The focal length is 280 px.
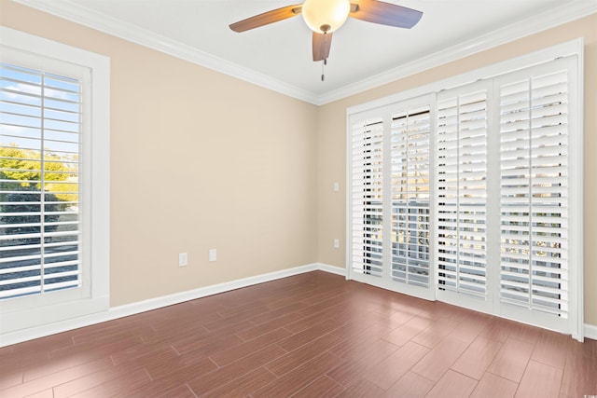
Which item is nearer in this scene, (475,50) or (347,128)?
(475,50)

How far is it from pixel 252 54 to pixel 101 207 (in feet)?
7.10

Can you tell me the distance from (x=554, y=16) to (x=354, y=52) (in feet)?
5.48

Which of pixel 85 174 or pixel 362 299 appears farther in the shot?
pixel 362 299

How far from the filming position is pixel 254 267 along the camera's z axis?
363cm

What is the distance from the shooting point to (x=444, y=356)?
1.97 metres

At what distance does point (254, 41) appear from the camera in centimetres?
281

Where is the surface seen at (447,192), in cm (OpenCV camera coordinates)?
(158, -7, 296)

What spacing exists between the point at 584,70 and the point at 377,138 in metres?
1.88

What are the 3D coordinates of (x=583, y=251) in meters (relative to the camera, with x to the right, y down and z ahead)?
(2.26, 0.41, 2.22)

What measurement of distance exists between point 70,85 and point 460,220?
12.4 ft

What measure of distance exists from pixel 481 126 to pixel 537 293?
158 centimetres

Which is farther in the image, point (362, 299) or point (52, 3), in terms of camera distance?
point (362, 299)

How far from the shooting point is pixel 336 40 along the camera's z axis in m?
2.78

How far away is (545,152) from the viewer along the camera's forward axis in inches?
92.3

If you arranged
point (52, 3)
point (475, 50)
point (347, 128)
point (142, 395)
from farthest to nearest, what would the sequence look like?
point (347, 128) > point (475, 50) > point (52, 3) > point (142, 395)

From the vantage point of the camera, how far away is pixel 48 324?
7.34 feet

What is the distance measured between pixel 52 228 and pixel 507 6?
4.12m

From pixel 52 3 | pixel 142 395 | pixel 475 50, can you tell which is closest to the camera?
pixel 142 395

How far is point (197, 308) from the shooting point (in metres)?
2.81

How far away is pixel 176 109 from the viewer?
2936 mm

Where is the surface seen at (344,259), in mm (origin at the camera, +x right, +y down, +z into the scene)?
(672, 883, 4066)

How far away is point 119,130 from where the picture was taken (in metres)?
2.59
